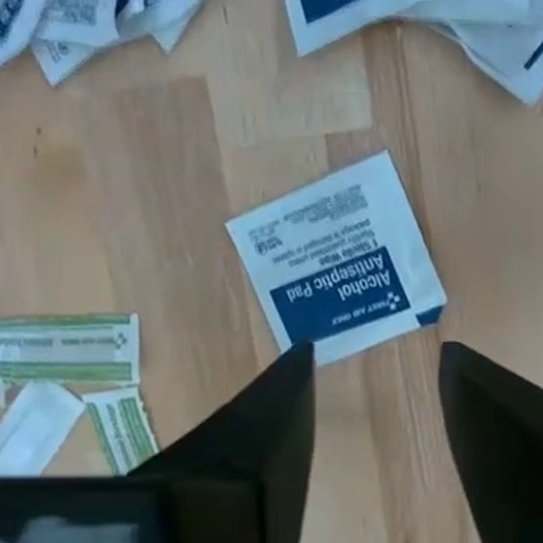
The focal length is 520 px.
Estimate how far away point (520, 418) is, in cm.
7.1
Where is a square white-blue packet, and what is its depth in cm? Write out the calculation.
Position in the image: (330, 244)
Edge pixels: (260, 301), (420, 233)
Size in pixels = √((420 − 260)² + (301 − 233)²) = 174 px
True size ≈ 5.1 cm
Depth = focal length × true size / size in pixels = 520 × 5.1 / 174 = 15.2 cm
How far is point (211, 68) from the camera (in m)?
0.139
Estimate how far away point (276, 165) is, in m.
0.143
